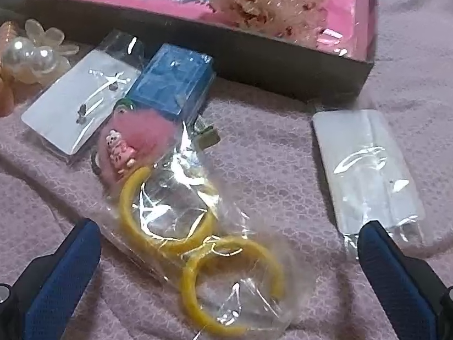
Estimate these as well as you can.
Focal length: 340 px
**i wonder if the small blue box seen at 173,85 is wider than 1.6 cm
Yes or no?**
Yes.

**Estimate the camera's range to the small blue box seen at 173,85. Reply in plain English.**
Its depth is about 15.5 cm.

